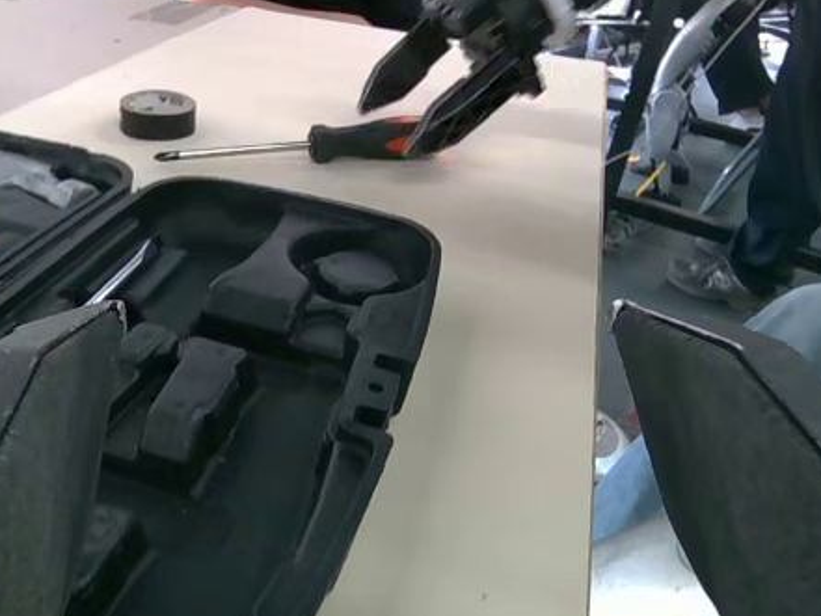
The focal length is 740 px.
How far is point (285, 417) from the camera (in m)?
0.239
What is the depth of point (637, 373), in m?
0.099
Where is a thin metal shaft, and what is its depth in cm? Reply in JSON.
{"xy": [287, 146], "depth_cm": 45.9}
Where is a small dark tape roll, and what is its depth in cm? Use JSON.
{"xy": [151, 114], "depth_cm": 46.4}
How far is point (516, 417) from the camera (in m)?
0.262
